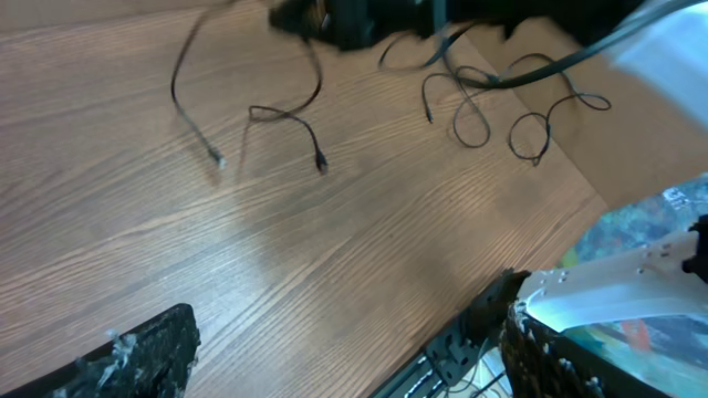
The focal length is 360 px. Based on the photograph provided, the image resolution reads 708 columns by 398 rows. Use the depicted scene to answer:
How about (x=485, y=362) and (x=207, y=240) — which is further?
(x=485, y=362)

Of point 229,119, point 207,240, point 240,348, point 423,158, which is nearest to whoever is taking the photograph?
point 240,348

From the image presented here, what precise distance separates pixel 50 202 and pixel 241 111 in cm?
30.3

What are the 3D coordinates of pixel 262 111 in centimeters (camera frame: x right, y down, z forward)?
(-16.6, -15.9, 64.3)

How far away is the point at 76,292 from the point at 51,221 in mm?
102

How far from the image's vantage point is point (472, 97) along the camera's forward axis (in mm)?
868

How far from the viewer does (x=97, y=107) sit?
0.542m

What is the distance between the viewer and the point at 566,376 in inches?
2.71

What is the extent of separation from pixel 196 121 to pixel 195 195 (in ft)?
0.444

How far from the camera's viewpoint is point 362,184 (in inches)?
25.58

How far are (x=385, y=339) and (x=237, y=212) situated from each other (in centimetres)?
29.6

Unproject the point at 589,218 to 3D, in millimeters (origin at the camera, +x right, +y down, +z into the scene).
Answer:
(543, 44, 829)

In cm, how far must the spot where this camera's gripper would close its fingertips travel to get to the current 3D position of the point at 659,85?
26.3

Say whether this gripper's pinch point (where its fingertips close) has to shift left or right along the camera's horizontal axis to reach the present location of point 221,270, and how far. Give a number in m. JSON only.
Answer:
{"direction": "left", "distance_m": 0.186}

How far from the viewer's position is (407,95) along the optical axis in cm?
79.2

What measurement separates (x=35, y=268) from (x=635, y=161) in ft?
3.573

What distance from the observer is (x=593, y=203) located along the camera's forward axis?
858 mm

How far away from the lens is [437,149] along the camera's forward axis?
2.467ft

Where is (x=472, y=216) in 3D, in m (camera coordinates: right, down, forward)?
(0.232, 0.033, 0.708)

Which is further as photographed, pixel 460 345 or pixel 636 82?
pixel 636 82

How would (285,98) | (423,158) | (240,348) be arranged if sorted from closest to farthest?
(240,348) < (285,98) < (423,158)

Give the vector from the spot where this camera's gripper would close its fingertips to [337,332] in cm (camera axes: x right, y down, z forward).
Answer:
(-2.4, 16.0, 42.8)

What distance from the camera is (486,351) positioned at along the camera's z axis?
556 mm

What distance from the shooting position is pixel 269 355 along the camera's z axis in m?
0.479

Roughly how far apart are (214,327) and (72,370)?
1.494ft

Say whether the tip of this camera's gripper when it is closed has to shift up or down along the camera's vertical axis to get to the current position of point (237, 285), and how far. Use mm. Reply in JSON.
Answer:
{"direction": "down", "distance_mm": 87}

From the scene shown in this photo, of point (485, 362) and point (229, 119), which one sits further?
point (229, 119)
